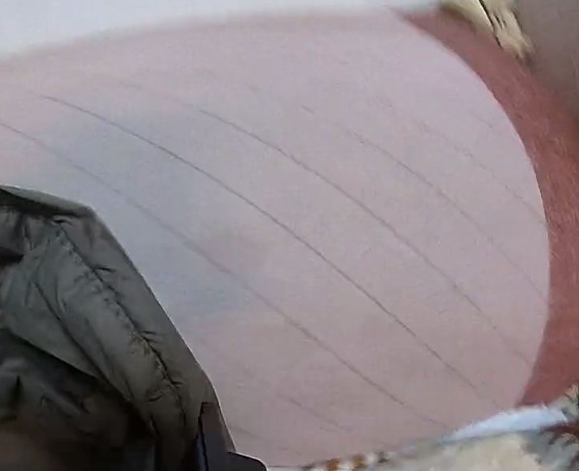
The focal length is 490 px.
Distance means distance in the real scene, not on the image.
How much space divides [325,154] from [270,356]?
0.110 metres

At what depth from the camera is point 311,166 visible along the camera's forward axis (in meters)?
0.260

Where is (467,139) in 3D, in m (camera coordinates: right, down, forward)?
(0.110, -0.059, 0.282)

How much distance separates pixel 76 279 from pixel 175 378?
0.111 ft

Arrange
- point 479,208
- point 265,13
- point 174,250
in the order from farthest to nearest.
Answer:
point 265,13 → point 479,208 → point 174,250

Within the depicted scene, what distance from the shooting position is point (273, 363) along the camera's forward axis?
24.5 centimetres

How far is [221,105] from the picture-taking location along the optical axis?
27.6cm

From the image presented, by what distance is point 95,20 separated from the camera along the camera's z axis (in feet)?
1.304

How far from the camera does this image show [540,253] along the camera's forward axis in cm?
27.6

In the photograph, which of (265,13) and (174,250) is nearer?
(174,250)

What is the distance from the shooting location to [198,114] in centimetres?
27.0

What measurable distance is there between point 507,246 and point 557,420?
0.470 ft

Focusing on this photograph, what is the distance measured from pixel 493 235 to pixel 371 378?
4.25 inches

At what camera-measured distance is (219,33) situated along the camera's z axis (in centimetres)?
36.8

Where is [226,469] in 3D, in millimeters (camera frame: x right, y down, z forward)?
(-10, 44, 85)

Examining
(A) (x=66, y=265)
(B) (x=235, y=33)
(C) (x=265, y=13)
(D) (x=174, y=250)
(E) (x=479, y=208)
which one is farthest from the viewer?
(C) (x=265, y=13)

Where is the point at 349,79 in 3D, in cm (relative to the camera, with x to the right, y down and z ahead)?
(4.2, -9.9, 30.2)

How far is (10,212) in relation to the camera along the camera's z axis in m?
0.112

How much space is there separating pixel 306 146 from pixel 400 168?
5.3 cm

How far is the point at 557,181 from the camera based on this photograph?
0.960 ft

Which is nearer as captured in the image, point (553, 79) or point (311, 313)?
point (311, 313)

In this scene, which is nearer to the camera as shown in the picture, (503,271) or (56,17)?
(503,271)

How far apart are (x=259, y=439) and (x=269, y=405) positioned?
0.084ft
